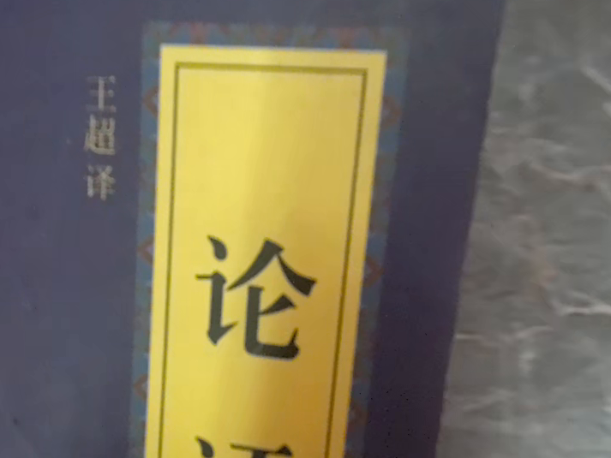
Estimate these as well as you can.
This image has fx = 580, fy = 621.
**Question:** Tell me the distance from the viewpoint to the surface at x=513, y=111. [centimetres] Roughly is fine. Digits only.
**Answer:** 9

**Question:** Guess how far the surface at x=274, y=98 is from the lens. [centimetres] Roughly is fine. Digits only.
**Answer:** 8

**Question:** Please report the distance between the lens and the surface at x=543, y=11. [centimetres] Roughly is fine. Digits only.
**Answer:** 9

